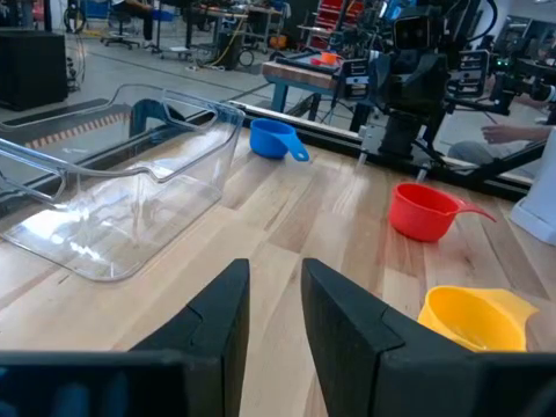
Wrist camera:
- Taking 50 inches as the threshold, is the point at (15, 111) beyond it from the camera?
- yes
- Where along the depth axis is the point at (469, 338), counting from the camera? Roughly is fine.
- 13 inches
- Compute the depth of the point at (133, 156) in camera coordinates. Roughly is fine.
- 21 inches
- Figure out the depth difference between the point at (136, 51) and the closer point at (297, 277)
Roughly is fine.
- 185 inches
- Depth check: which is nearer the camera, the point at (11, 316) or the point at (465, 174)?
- the point at (11, 316)
